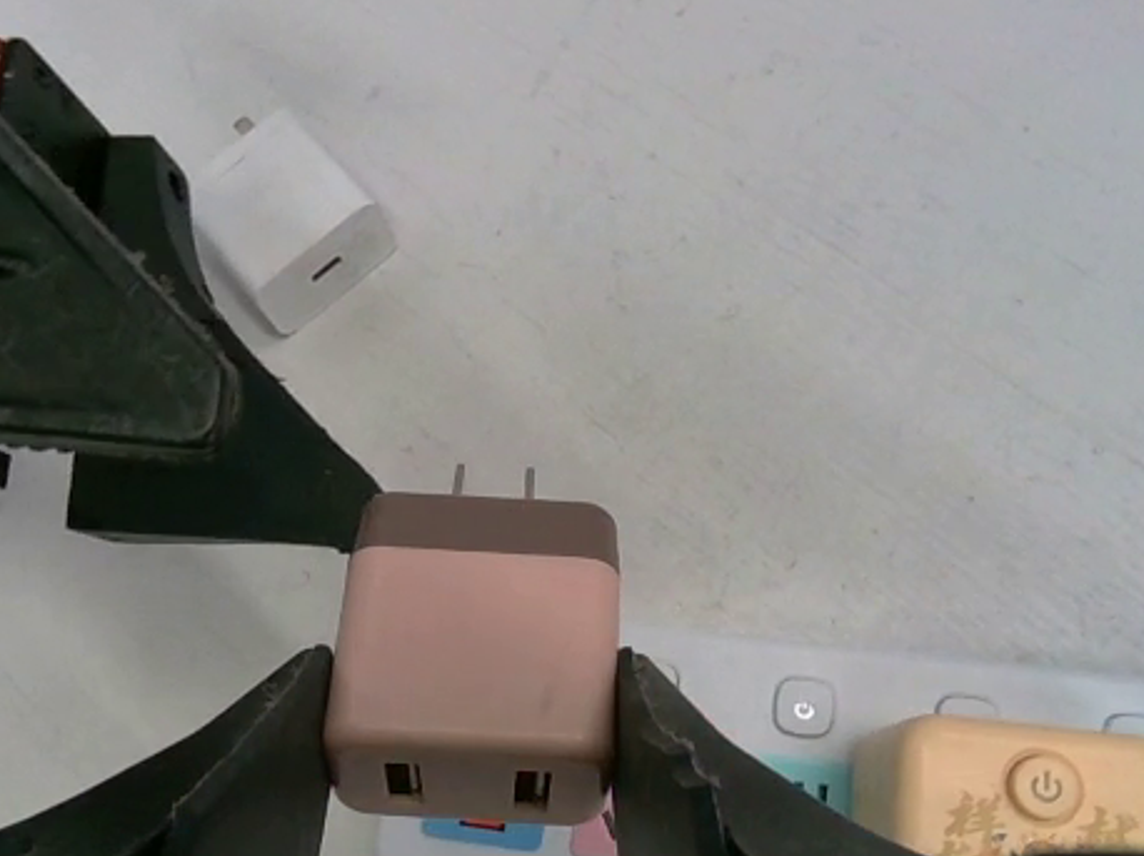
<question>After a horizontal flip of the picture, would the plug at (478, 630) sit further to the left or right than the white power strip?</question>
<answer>right</answer>
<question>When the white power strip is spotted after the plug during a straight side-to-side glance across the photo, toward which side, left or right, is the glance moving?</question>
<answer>right</answer>
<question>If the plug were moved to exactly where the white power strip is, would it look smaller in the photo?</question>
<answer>yes</answer>
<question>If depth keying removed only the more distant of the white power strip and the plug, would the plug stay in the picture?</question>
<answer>yes</answer>
